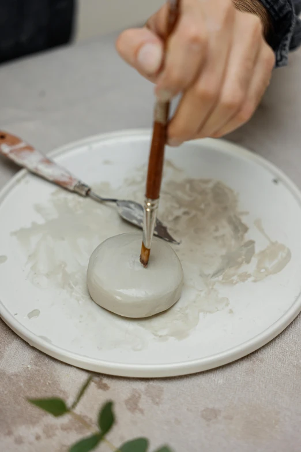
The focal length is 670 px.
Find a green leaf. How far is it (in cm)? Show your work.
Position in the image: (51, 406)
Edges: (27, 399), (68, 410)
Span in the image = √((68 - 27)² + (410 - 399)²) = 42 px
Real span ≈ 2.5 cm
Depth = focal length × real span / span in the image = 670 × 2.5 / 42 = 39.9 cm
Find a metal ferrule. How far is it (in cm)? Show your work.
Position in the image: (149, 220)
Edges: (146, 247), (151, 199)
Span in the image = √((151 - 146)² + (247 - 199)²) = 48 px
Real span ≈ 3.1 cm
Depth = focal length × real span / span in the image = 670 × 3.1 / 48 = 43.3 cm
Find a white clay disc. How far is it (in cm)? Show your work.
Position in the image: (133, 278)
Edges: (88, 269), (181, 285)
Span in the image = √((181 - 88)² + (285 - 269)²) = 94 px
Real span ≈ 6.3 cm
Depth = focal length × real span / span in the image = 670 × 6.3 / 94 = 44.9 cm
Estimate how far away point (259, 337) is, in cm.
42.5
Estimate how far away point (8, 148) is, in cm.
54.8
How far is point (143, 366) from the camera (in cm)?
40.9
